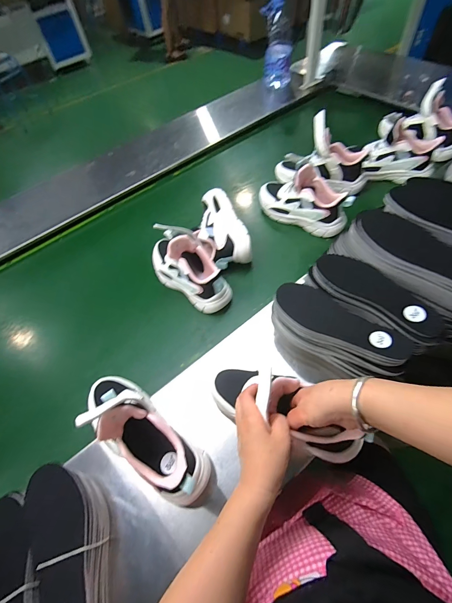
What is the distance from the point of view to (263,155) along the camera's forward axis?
97.4 cm

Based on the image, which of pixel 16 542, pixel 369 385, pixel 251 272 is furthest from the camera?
pixel 251 272

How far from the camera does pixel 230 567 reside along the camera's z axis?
0.894 ft

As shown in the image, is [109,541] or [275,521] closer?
[109,541]

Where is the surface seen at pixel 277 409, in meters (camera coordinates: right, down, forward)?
(0.071, 0.148, 0.401)

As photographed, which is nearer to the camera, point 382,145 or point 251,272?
point 251,272

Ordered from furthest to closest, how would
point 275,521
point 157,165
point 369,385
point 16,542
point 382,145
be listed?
point 157,165 → point 382,145 → point 275,521 → point 16,542 → point 369,385

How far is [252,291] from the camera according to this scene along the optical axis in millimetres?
637

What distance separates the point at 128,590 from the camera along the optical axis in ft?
1.22

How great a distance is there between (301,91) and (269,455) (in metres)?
1.28

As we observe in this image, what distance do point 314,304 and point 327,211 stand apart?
0.952ft

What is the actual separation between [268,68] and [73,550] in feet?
4.60

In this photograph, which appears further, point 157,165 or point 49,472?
point 157,165

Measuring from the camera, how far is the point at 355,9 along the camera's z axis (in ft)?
3.79

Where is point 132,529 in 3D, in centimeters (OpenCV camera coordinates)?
(-13.0, 31.6, 40.5)

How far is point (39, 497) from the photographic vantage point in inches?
15.33

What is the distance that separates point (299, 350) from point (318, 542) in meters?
0.26

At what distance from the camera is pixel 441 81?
0.77m

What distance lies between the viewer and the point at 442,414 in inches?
9.52

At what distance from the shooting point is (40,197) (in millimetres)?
885

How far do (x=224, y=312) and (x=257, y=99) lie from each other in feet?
3.14

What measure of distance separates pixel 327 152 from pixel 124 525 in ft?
2.75

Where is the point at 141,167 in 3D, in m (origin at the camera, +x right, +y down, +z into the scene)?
(-0.255, -0.406, 0.885)
